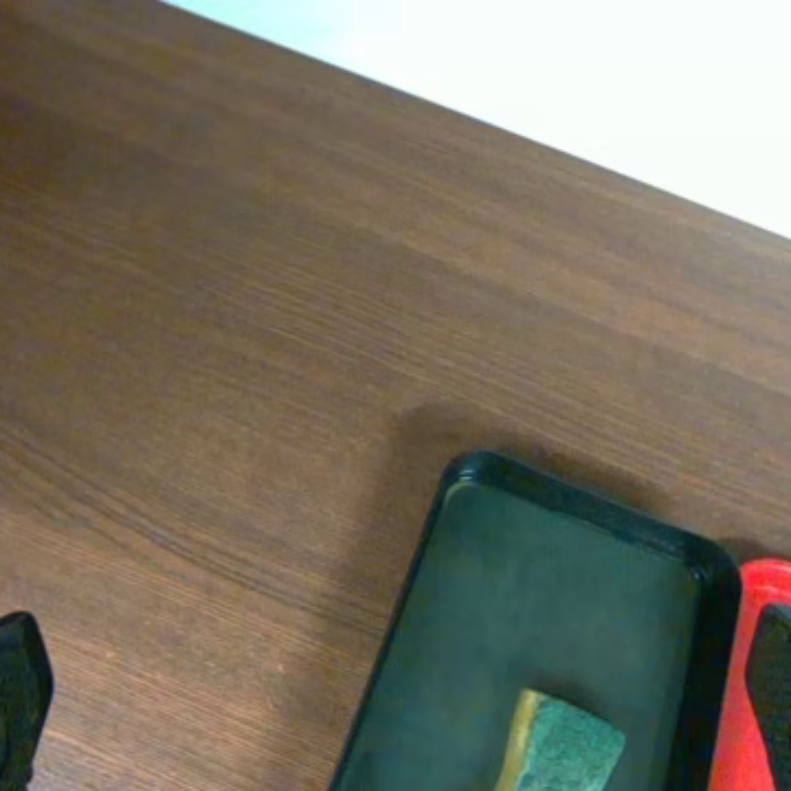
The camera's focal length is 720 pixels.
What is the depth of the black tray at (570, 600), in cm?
40.0
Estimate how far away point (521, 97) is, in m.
0.575
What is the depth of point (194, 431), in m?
0.455
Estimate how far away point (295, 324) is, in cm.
49.7
